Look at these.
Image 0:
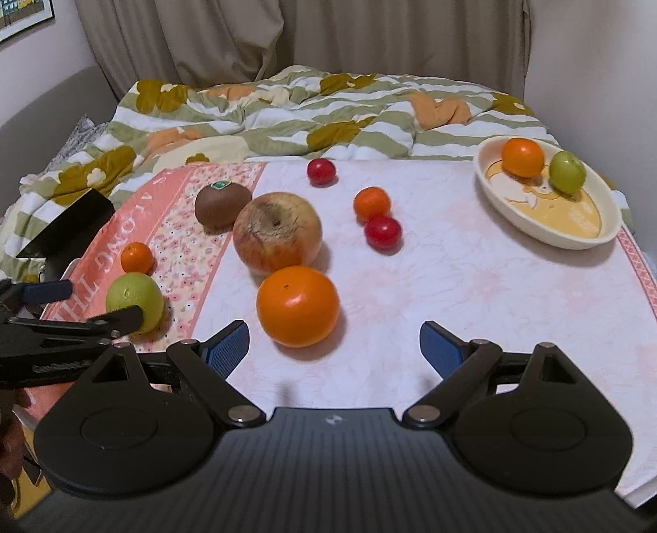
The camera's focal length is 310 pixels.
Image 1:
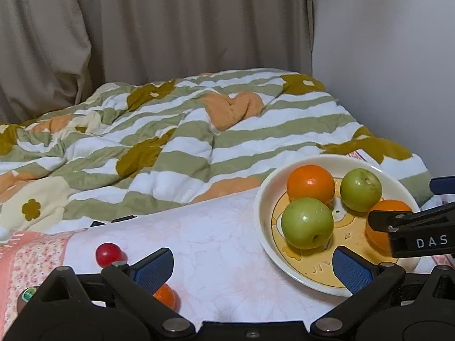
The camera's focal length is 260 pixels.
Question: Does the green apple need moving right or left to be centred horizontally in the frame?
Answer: left

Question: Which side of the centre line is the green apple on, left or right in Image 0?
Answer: right

